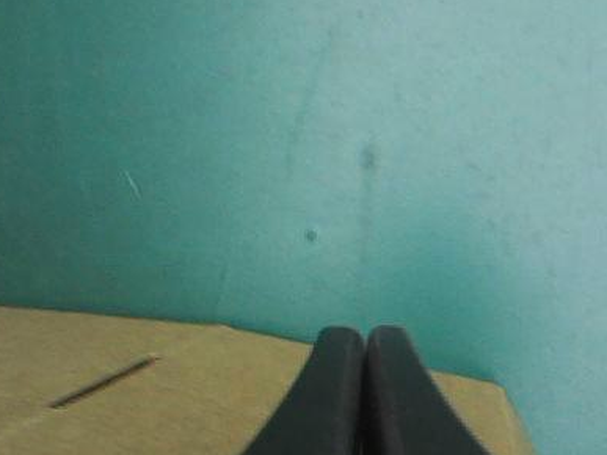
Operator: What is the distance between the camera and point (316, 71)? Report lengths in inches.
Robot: 11.9in
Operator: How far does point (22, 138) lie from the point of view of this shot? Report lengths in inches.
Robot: 12.6in
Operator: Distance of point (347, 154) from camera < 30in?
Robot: Yep
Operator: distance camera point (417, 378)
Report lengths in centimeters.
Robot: 10.2cm
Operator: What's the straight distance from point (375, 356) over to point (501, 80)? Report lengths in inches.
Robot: 8.2in
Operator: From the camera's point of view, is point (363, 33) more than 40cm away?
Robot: Nope
